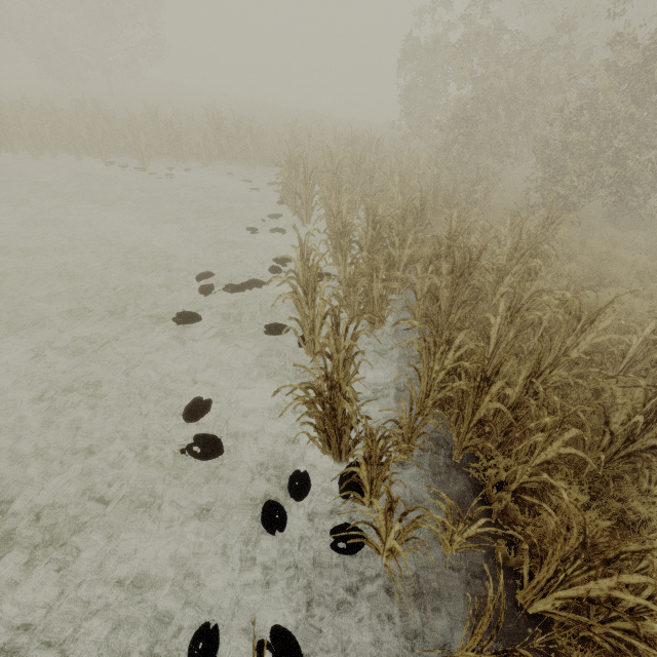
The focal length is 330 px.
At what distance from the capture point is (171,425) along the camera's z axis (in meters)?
4.81

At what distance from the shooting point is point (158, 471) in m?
4.28

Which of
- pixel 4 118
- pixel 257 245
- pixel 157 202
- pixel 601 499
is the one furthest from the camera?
pixel 4 118

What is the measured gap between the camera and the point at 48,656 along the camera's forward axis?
296 cm

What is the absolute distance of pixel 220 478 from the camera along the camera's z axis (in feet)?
13.9

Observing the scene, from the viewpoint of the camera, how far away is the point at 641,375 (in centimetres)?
479

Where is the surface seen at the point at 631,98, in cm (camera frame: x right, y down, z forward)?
(812, -617, 880)

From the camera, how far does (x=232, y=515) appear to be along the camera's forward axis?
3867 mm

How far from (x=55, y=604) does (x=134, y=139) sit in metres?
15.1

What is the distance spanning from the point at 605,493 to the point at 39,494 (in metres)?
6.76

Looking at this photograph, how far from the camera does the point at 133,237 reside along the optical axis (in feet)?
30.2

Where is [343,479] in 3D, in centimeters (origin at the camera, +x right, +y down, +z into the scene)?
(18, 182, 394)

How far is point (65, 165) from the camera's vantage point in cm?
1335

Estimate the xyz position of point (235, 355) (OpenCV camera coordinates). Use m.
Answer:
(-1.68, 0.49, 5.95)

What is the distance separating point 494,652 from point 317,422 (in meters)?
2.27

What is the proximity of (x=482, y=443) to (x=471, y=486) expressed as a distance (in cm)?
54

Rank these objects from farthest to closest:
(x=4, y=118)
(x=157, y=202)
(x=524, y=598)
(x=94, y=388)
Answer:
(x=4, y=118) → (x=157, y=202) → (x=94, y=388) → (x=524, y=598)

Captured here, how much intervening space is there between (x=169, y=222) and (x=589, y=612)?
11677mm

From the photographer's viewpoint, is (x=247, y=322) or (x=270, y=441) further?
(x=247, y=322)

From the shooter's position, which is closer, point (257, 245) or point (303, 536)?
point (303, 536)

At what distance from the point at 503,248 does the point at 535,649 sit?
4997 millimetres

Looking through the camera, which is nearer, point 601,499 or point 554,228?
point 601,499

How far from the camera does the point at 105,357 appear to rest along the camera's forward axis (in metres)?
5.74
